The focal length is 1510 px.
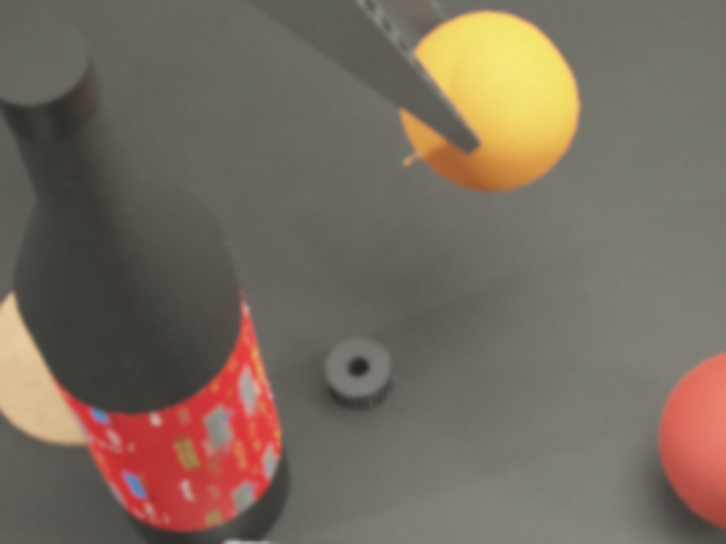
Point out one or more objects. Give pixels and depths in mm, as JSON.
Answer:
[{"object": "bottle", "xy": [137, 311], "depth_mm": 483}]

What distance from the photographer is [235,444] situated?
0.577 metres

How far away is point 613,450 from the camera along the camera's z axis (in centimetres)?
66.9

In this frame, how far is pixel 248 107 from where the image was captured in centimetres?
77.9

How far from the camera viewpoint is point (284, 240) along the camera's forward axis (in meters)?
0.736
